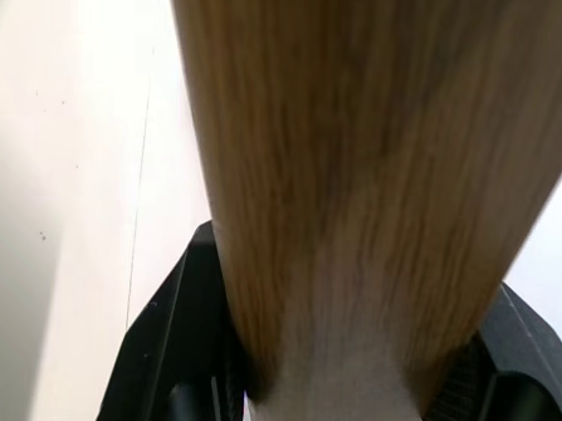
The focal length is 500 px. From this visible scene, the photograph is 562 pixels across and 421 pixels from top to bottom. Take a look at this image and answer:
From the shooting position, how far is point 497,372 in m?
0.061

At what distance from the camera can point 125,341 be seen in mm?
65

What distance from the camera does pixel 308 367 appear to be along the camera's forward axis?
6.5cm

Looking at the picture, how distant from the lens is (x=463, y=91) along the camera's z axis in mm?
46

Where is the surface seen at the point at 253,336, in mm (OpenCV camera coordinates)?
(-4, 16, 64)

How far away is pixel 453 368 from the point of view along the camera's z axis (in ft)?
0.223

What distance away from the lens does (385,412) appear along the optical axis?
2.95 inches

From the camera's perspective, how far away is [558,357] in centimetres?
6.5

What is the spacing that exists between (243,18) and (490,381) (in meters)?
0.051

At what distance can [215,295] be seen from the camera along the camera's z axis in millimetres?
68

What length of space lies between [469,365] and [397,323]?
0.013 meters

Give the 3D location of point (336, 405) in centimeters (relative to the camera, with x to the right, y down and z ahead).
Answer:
(0.8, 2.7, 7.1)

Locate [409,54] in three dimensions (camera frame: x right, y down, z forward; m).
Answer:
(0.011, -0.014, 0.043)

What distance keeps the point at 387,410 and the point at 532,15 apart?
57 millimetres

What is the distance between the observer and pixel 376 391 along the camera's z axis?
0.070 meters
